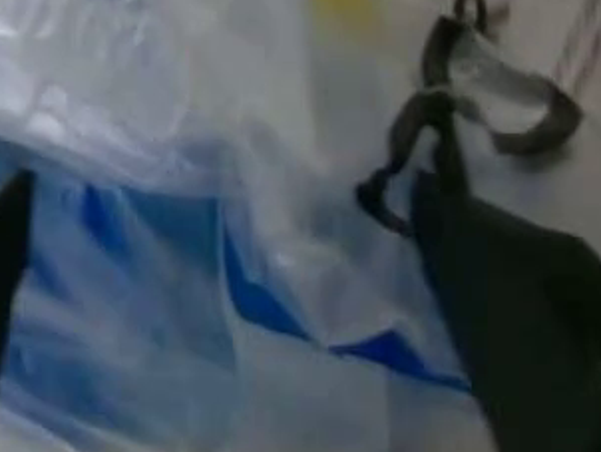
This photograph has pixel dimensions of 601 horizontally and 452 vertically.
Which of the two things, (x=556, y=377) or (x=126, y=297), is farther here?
(x=126, y=297)

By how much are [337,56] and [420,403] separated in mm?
82

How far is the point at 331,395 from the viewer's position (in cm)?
20.1

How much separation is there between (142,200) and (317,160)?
0.164 feet

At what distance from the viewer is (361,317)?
0.631 feet

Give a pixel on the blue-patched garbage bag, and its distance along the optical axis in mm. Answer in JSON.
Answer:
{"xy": [130, 305], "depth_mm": 185}

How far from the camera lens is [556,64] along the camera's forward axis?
0.203 meters

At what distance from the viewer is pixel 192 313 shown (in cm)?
19.1

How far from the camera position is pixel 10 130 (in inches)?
6.41

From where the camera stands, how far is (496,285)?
4.78 inches

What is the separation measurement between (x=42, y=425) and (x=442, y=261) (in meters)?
0.114

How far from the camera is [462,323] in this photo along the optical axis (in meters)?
0.131

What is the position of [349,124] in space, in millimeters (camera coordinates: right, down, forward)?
(13, -21, 189)

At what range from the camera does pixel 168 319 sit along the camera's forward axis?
0.620ft

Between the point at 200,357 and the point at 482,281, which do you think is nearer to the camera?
the point at 482,281

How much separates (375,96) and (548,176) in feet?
0.175

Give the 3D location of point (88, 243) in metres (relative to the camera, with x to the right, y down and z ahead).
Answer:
(-0.061, 0.004, 0.181)
